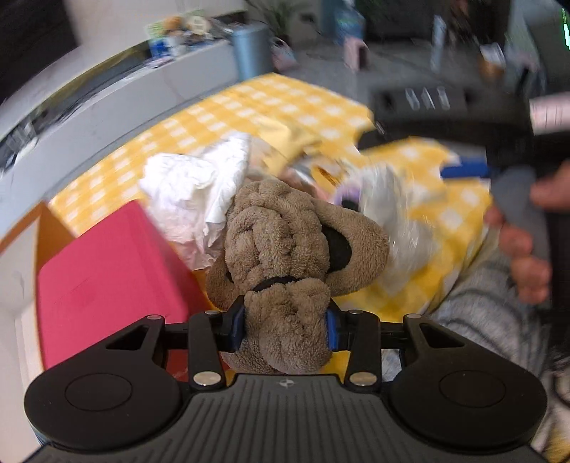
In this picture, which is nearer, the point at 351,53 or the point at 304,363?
the point at 304,363

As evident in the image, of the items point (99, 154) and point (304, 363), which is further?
point (99, 154)

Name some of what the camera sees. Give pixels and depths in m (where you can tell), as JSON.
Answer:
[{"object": "crumpled white cloth", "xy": [192, 192]}, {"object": "brown plush dog", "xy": [285, 232]}, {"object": "red box", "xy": [107, 278], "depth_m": 0.133}]

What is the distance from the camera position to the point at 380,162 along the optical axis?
0.337 meters

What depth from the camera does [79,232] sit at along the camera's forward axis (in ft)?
1.030

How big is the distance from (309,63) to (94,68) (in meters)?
1.464

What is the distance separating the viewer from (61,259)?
5.72 inches

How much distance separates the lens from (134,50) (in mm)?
1153

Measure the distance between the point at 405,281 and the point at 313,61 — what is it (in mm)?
1936

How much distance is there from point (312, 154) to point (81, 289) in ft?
0.924

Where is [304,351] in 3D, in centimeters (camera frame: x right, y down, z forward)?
(0.7, 4.9, 10.7)

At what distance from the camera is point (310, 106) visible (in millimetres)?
438

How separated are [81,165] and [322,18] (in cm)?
221.4

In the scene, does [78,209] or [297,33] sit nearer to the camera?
[78,209]

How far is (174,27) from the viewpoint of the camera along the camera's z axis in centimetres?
113.7

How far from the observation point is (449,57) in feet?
6.159

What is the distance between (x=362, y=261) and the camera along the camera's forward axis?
0.143 metres

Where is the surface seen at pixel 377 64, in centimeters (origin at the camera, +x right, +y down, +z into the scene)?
(65.9, -126.6, 158.3)
